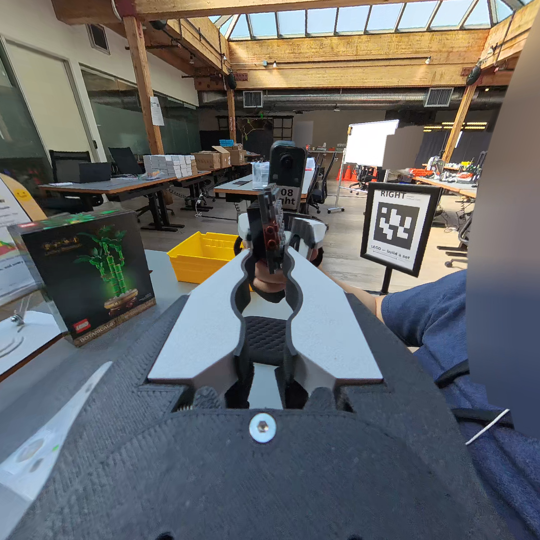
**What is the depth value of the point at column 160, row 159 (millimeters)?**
3086 mm

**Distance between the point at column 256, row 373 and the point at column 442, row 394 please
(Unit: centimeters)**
30.2 cm

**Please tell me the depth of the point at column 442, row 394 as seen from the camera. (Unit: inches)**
10.9 in

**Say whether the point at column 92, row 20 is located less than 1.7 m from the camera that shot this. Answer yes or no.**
no

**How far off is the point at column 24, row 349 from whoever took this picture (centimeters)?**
47.7 cm

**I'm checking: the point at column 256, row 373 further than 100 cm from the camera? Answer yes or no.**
no

